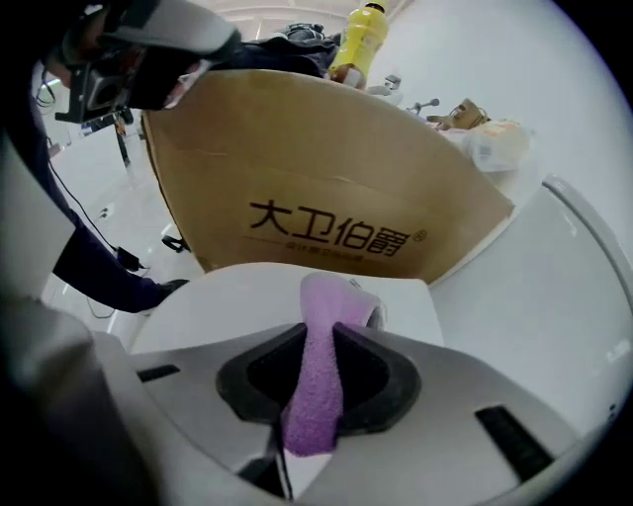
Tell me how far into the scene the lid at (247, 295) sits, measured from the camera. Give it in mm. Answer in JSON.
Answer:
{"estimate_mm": 185}
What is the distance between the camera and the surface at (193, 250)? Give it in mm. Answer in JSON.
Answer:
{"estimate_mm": 371}
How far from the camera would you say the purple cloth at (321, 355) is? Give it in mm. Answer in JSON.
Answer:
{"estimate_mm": 94}
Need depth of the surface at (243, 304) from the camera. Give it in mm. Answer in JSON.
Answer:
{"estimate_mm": 179}
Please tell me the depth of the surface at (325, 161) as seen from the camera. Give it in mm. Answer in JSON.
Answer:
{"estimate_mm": 199}
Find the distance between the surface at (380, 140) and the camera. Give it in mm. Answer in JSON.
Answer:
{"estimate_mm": 166}
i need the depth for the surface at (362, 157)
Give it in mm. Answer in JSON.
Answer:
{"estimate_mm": 189}
